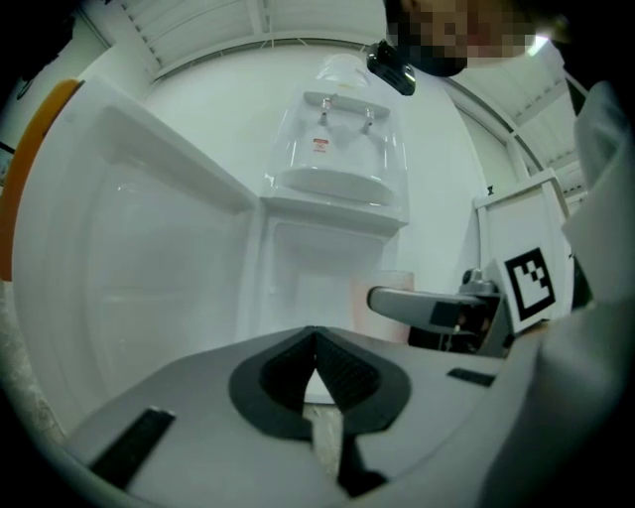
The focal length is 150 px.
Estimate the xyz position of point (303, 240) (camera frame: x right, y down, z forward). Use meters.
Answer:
(-0.030, -0.029, 0.309)

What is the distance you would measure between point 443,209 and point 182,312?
2.794ft

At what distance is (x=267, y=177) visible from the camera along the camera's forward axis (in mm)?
254

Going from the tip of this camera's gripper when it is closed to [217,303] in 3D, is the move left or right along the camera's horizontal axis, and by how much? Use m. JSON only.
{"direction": "left", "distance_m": 0.174}

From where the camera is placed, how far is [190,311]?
170 mm

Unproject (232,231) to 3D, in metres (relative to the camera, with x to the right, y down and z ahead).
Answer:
(-0.144, -0.039, 0.235)

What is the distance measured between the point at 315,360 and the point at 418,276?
53.9 cm

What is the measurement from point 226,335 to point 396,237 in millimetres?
391

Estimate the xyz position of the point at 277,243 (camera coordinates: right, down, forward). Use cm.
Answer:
(-8.1, -2.2, 29.7)

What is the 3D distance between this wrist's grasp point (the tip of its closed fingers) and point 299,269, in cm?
21.4

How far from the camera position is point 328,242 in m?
0.311

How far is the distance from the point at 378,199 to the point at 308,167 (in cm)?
13.6

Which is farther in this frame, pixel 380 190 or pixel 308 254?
pixel 308 254

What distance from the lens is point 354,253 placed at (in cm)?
31.9

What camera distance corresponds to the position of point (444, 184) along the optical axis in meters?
0.517

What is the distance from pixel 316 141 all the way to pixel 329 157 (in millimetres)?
57

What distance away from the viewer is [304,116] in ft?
0.983

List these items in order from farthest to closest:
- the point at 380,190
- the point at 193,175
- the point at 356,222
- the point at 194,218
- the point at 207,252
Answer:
the point at 356,222 > the point at 380,190 > the point at 207,252 > the point at 194,218 > the point at 193,175

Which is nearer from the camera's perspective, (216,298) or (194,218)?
(194,218)

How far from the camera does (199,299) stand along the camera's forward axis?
0.187 m

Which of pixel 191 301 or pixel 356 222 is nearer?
pixel 191 301

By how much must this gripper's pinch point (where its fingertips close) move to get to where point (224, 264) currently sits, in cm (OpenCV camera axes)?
(-16.3, -3.7, 11.7)

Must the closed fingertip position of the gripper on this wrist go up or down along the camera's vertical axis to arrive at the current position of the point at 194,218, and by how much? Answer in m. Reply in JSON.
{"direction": "up", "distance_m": 0.102}

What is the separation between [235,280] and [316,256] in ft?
0.540

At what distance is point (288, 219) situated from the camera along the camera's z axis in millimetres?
293

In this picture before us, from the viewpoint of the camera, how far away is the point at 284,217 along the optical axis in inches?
11.47

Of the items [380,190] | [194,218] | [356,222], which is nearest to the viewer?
[194,218]
